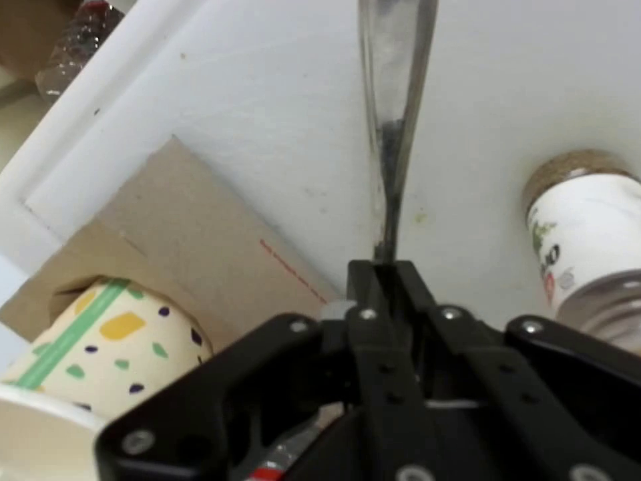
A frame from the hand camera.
[request] camera to the metal fork @ (396, 73) distance pls
Measure in mm. Tell me briefly.
[reply] Maybe 153 mm.
[request] distance from camera to point (498, 60)? Measure in mm. Answer in a sentence.
[reply] The depth is 199 mm.
[request] Any idea how far point (219, 166) is from the metal fork @ (396, 73)? Measure in mm. Answer in a sentence.
[reply] It comes to 123 mm.
